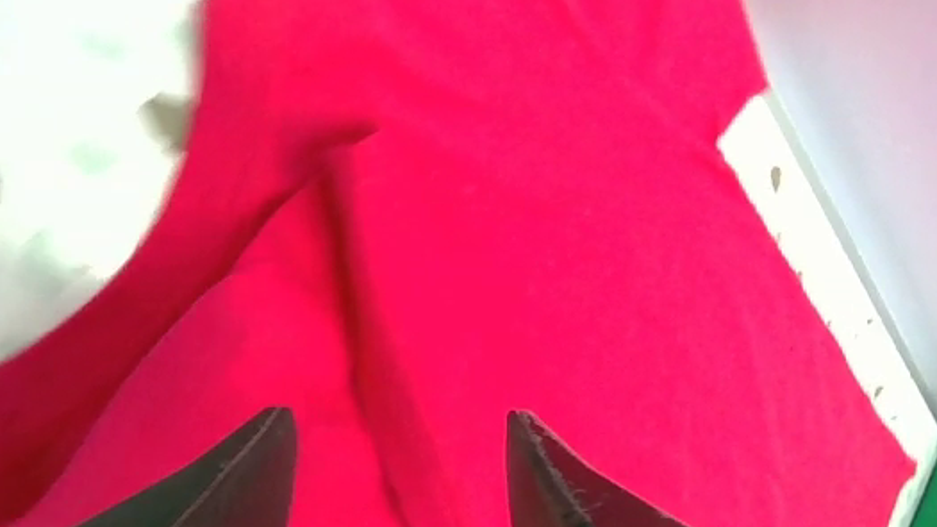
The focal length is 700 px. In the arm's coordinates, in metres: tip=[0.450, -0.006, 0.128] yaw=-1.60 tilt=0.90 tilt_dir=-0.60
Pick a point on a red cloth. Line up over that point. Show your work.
Red cloth: pixel (457, 206)
Spot straight below the gripper: (222, 346)
Gap right in the image ≈ 0.102 m
Gap up in the image ≈ 0.050 m
Image right, in the arm's axes = (cos(yaw), sin(yaw)) = (cos(-1.60), sin(-1.60)) = (-0.029, -1.000)
Image up, in the arm's axes = (-sin(yaw), cos(yaw)) = (1.000, -0.029)
Move = gap right × image right + gap up × image up = 0.102 × (-0.029, -1.000) + 0.050 × (1.000, -0.029) = (0.047, -0.103) m
Target = tip + move = (0.450, -0.006) + (0.047, -0.103) = (0.497, -0.109) m
Length of the move = √(0.047² + (-0.103)²) = 0.113 m
Already lined up (within 0.02 m)? 0.113 ≥ 0.02, so no
